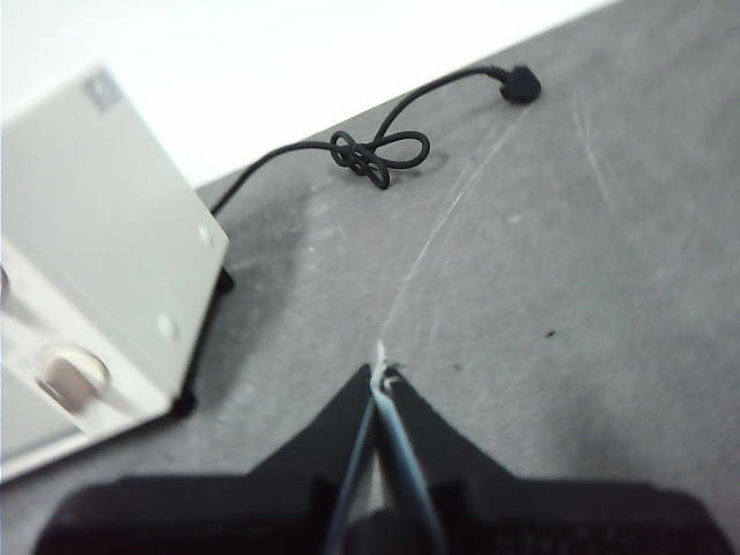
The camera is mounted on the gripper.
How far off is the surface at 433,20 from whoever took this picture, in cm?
Roughly 64.3 centimeters from the viewpoint.
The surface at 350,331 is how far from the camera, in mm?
Looks like 347 millimeters.
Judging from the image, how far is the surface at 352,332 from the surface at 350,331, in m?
That's roughly 0.002 meters.
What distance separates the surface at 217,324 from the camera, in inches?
I'd estimate 16.8 inches.
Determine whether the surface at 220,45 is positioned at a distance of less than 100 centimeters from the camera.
Yep.
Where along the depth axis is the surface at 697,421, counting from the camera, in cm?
20.8 centimeters or so.
